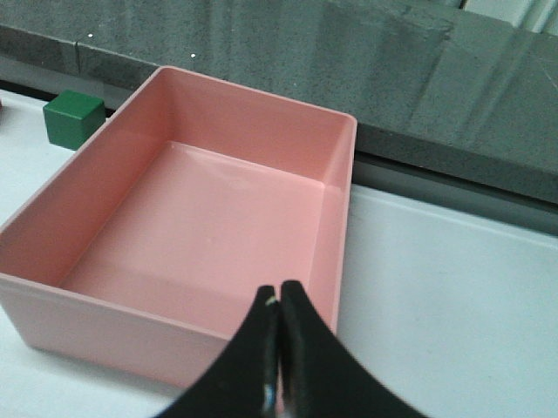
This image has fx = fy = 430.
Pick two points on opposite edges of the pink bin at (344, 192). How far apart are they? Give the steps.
Actual size ≈ 23.9 cm
Opposite edges: (38, 190), (342, 273)
Apparent size = √((342 − 38)² + (273 − 190)²) = 315 px
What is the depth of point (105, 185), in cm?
42.1
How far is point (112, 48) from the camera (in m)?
0.52
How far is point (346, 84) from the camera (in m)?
0.58
